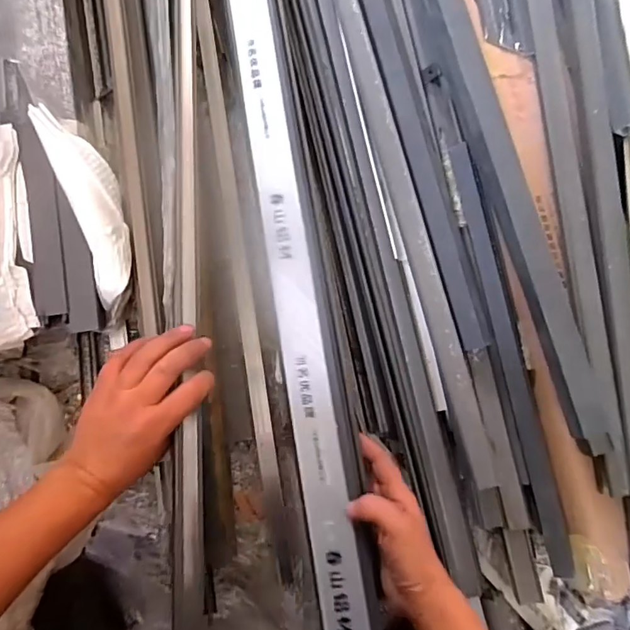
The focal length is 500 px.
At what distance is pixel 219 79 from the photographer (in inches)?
23.30

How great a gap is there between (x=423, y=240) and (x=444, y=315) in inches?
3.22

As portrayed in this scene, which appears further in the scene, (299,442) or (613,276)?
(613,276)

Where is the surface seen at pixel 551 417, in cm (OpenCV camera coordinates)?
(25.4, 10.9, 55.6)

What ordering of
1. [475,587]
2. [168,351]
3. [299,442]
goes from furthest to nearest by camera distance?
[475,587] > [299,442] > [168,351]

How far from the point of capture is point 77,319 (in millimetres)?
473

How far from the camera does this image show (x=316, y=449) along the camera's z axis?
0.48m

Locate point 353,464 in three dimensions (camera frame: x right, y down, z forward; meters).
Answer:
(0.036, 0.139, 0.481)

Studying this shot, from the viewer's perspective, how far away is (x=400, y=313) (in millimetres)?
557

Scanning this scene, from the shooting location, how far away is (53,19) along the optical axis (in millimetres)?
492

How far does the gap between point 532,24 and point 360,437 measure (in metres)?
0.51

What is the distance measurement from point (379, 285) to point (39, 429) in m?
0.38

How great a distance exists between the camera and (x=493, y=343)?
55.8 centimetres

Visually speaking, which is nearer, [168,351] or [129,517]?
[168,351]

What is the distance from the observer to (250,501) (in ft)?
1.84

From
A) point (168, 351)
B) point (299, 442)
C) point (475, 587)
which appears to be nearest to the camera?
point (168, 351)

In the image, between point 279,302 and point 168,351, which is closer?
point 168,351

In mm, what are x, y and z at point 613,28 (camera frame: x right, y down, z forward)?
(346, -334, 573)

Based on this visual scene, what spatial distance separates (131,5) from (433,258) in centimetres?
43.7

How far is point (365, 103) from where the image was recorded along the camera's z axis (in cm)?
55.0

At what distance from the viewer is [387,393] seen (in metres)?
0.55

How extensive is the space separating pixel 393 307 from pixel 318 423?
15.9 cm

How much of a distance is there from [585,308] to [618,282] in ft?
0.16
